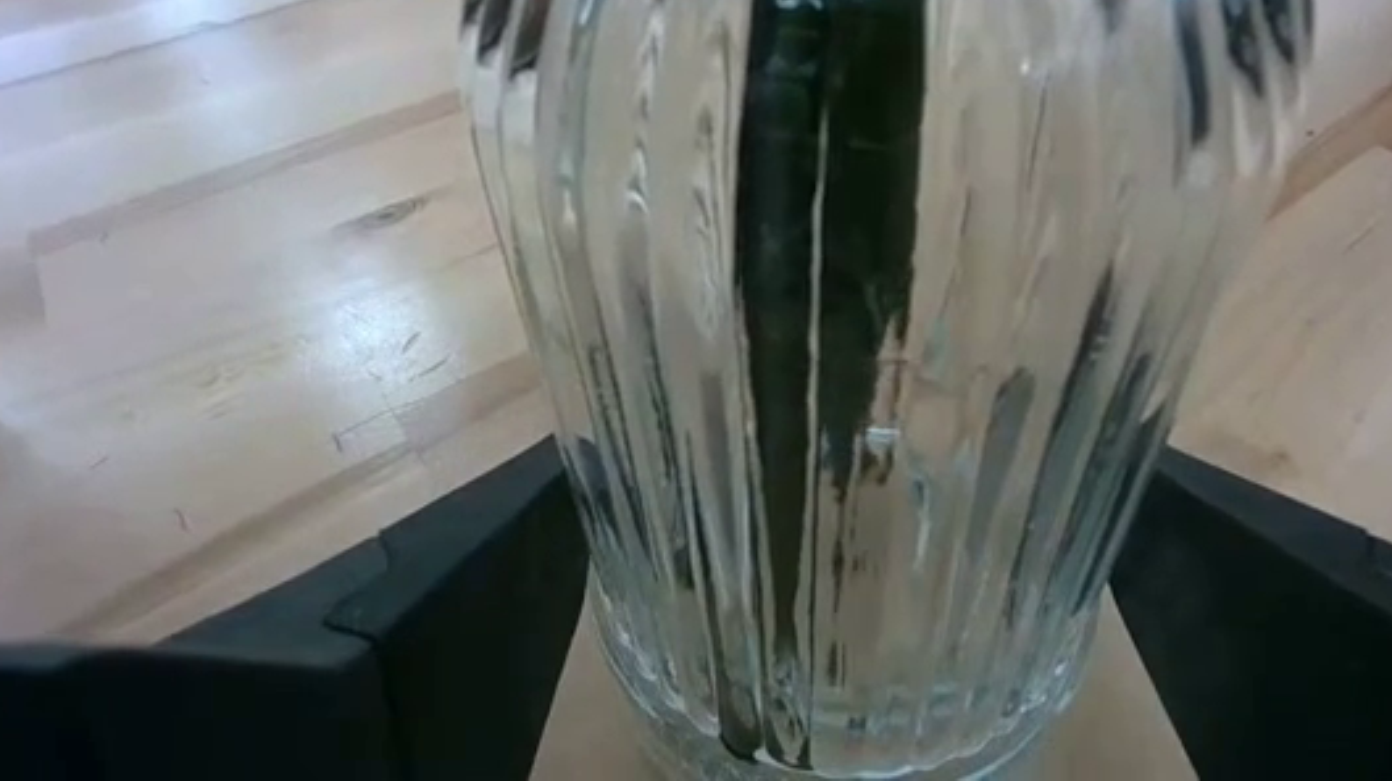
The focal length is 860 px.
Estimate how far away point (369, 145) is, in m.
0.21
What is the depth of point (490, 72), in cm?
6.5
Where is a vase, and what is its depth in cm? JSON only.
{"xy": [885, 69], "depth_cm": 5.4}
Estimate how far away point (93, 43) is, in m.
0.26
